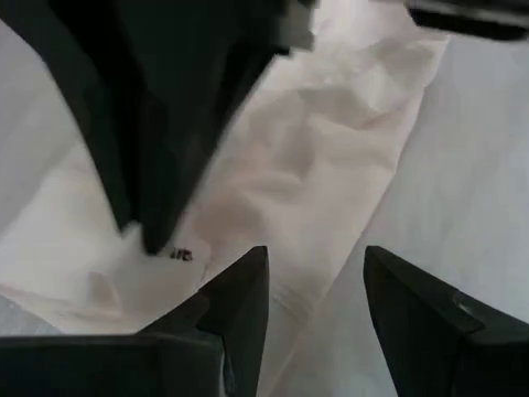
From the fingertips, the distance to the cloth located at (303,169) comes to 2.0 inches.
